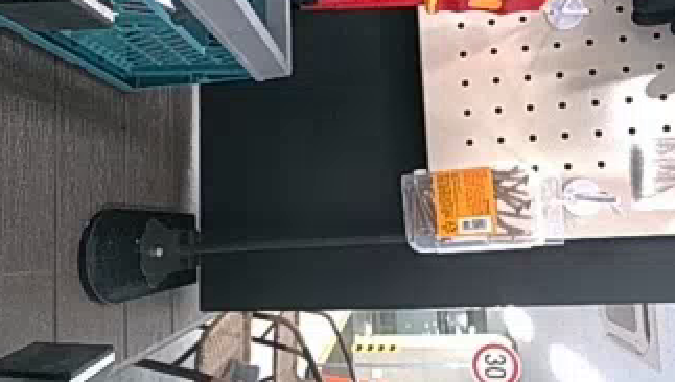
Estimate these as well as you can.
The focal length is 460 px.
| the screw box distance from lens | 339 mm |
